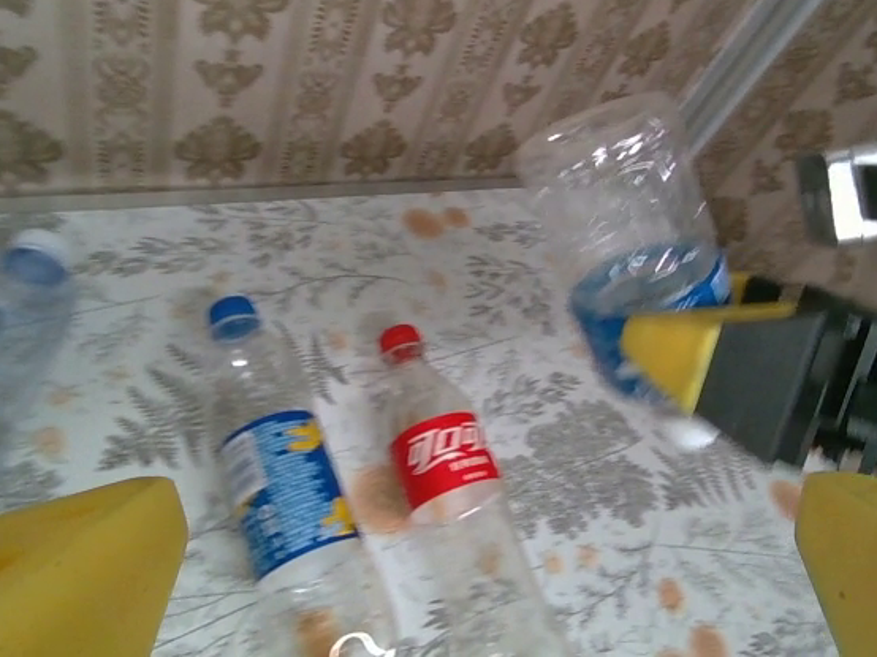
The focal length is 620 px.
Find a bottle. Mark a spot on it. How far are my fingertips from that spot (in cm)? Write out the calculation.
Where the fingertips would meet: at (489, 503), depth ≈ 9.4 cm
Bottle: at (501, 618), depth ≈ 37.4 cm
Ahead = object depth − fingertip depth = 37.4 − 9.4 = 28.0 cm
Right of the fingertips ≈ 1.3 cm
Down from the fingertips ≈ 17.3 cm
Distance = √(ahead² + right² + down²) = √(28.0² + 1.3² + 17.3²) = 32.9 cm
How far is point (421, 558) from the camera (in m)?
0.38
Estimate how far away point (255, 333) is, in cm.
40.0
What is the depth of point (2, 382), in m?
0.35
